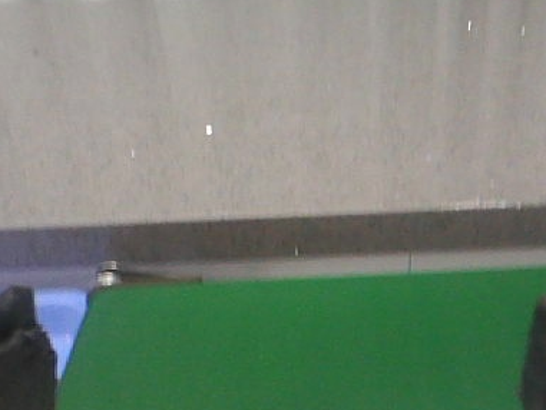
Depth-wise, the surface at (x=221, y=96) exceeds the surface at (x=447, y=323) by 27.5 cm.
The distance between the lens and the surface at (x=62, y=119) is 68.8 cm.
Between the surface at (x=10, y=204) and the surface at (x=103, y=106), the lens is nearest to the surface at (x=10, y=204).
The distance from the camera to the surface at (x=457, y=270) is 48.4 cm.
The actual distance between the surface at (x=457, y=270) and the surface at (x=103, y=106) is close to 40.1 cm.
